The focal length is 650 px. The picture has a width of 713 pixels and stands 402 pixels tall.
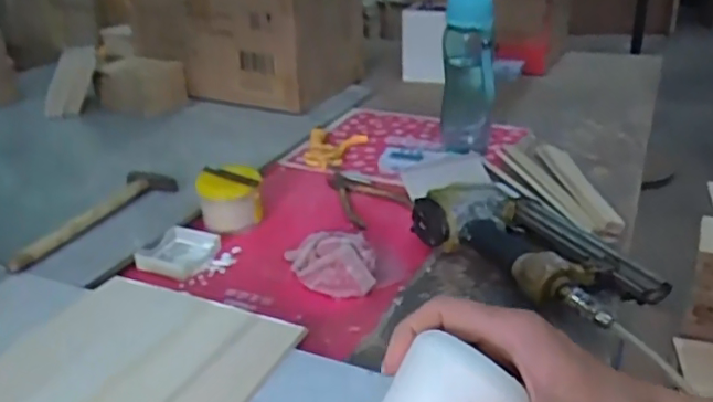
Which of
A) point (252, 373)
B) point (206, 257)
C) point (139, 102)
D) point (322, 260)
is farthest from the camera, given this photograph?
point (139, 102)

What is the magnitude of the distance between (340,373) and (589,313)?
22.9cm

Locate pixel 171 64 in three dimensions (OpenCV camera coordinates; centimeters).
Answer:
(-35.1, -25.9, 122.6)

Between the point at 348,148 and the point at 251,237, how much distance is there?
0.295 m

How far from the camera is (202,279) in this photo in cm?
72.2

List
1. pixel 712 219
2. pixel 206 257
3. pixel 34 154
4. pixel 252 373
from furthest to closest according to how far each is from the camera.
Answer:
pixel 34 154, pixel 712 219, pixel 206 257, pixel 252 373

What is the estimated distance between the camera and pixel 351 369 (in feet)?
1.775

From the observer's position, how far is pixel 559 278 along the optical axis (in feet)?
1.987

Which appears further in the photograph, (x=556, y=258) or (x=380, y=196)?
(x=380, y=196)

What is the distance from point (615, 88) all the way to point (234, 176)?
2.346 feet

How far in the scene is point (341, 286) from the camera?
0.674 meters

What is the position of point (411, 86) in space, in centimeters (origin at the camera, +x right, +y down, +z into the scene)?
(12.0, -25.1, 142.3)

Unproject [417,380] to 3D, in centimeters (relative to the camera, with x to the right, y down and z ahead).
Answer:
(2.8, 8.3, 30.0)

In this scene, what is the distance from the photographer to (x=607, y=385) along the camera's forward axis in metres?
0.294

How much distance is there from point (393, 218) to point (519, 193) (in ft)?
0.537

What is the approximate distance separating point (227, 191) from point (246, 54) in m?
0.449

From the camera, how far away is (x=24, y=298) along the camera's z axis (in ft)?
2.194

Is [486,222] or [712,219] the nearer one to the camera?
[486,222]

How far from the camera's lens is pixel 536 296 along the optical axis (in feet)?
2.016

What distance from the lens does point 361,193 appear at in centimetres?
89.5

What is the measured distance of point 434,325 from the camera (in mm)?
326

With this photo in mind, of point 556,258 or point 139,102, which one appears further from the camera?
point 139,102

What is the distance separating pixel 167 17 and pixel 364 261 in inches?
27.81
